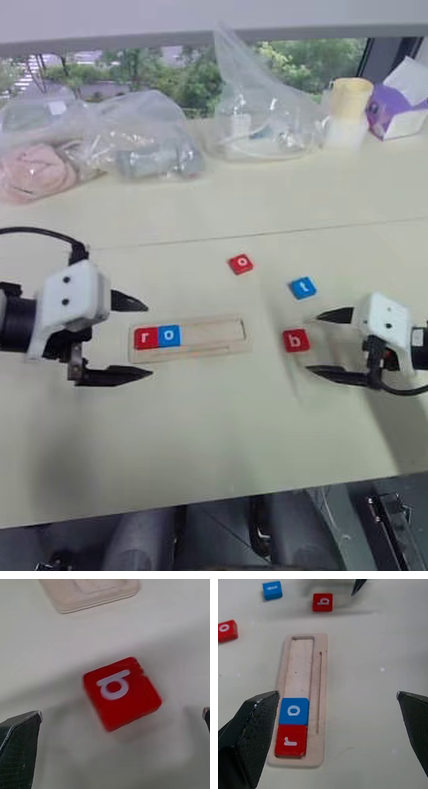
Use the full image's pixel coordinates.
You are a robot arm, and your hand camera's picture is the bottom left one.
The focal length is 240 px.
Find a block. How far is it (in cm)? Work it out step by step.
Pixel: (122, 692)
Edge pixels: (108, 665), (135, 719)
Size in pixels = √((135 − 108)² + (719 − 665)²) = 60 px
Physical size ≈ 3.2 cm
Distance from the camera = focal length × physical size ÷ size in pixels = 240 × 3.2 ÷ 60 = 12.8 cm
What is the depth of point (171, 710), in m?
0.13
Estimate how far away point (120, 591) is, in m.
0.16
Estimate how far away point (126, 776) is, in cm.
11.1
